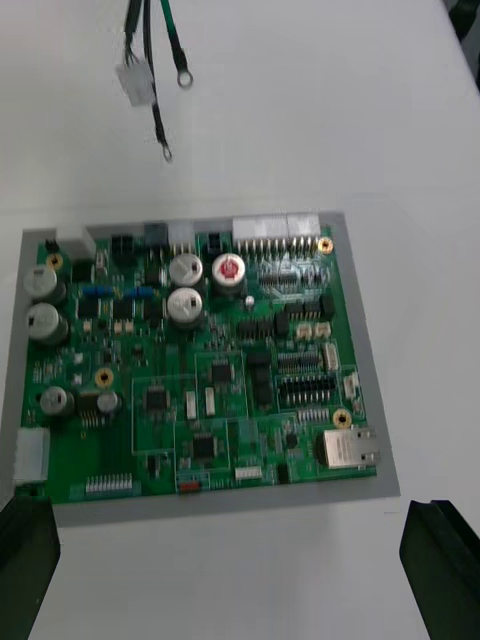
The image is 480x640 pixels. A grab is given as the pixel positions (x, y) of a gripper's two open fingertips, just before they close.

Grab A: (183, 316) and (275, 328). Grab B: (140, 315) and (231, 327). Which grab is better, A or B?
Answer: B

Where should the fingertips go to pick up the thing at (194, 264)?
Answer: [[184, 345], [189, 246]]

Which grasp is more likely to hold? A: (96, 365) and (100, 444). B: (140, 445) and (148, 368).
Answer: A

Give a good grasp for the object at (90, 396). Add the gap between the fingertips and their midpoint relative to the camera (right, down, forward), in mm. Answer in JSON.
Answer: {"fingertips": [[32, 400], [139, 405]], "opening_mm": 53, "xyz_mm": [-73, 40, 192]}

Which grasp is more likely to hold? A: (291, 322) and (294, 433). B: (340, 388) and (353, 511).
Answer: B

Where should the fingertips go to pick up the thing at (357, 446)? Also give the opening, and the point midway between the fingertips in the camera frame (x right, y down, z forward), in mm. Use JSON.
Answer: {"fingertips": [[340, 406], [351, 490]], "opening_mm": 38, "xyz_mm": [53, 60, 187]}

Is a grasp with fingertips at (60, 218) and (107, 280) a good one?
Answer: Yes

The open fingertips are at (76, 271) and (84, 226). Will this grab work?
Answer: Yes

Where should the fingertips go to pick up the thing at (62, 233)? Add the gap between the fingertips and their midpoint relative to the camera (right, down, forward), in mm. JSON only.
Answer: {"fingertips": [[50, 265], [109, 229]], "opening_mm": 38, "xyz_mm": [-86, -41, 217]}

